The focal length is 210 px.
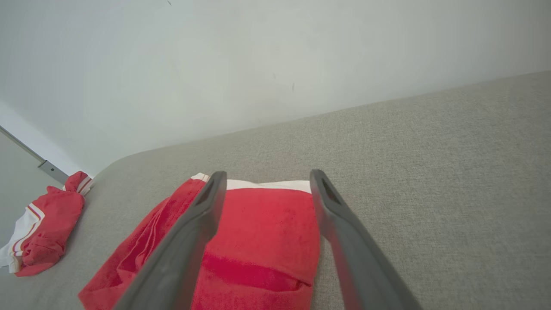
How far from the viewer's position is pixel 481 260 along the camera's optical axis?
5.62 inches

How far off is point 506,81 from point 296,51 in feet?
1.132

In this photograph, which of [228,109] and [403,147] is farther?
[228,109]

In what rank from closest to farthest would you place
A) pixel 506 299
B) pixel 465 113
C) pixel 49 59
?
pixel 506 299 < pixel 465 113 < pixel 49 59

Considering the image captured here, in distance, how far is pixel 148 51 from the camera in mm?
513

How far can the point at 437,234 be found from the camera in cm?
16.5

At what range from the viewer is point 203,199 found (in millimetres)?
91

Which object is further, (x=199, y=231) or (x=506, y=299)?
(x=506, y=299)

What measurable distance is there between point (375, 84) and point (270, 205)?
1.297ft

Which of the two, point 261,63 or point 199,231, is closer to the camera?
point 199,231

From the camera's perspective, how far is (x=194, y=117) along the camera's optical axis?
0.621 meters

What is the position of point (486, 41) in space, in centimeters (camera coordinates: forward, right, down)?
(35.3, 37.0, -22.6)

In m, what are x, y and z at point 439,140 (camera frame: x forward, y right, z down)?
(0.228, 0.178, -0.033)

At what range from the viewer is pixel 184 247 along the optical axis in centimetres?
6.9

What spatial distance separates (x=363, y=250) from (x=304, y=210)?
121 millimetres

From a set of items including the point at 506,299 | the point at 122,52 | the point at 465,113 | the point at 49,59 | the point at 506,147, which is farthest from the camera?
the point at 49,59

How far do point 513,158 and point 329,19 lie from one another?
36.2 cm

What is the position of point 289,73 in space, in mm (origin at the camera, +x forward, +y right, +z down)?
(476, 29, -217)

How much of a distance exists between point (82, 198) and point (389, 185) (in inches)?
23.28

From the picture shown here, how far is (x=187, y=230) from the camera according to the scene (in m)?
0.075

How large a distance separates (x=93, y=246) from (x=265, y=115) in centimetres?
44.3

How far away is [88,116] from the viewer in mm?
721

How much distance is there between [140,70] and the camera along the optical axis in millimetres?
555
